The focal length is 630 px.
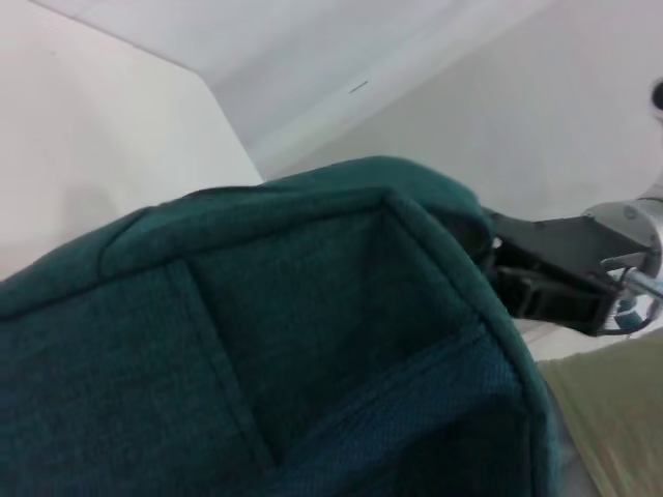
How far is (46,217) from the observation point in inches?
15.04

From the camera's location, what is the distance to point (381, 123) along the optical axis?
1.51 metres

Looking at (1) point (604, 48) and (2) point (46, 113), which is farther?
(1) point (604, 48)

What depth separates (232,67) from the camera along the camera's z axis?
810 millimetres

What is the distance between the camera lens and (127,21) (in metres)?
0.58

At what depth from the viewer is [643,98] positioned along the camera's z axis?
1.44 meters

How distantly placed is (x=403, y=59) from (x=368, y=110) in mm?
258

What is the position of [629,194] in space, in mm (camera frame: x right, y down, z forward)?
(710, -133, 1486)

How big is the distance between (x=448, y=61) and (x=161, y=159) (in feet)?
3.25

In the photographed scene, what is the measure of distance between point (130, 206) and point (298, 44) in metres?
0.45

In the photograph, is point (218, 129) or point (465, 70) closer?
point (218, 129)

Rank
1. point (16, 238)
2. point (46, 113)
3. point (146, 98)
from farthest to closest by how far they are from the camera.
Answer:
point (146, 98) → point (46, 113) → point (16, 238)

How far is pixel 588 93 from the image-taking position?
4.765 ft

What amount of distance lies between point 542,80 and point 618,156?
0.824ft

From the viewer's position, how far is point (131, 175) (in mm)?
510

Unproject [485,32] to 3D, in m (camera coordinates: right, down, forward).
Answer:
(0.339, -0.462, 1.343)

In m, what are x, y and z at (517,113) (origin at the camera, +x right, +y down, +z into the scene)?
(0.449, -0.322, 1.478)

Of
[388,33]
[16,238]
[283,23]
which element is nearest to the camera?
[16,238]

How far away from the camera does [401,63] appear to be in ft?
3.99

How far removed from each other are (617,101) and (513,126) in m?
0.23

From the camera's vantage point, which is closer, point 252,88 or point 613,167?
point 252,88

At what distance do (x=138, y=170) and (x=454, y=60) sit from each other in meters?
1.07

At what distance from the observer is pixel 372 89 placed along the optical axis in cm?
127.9
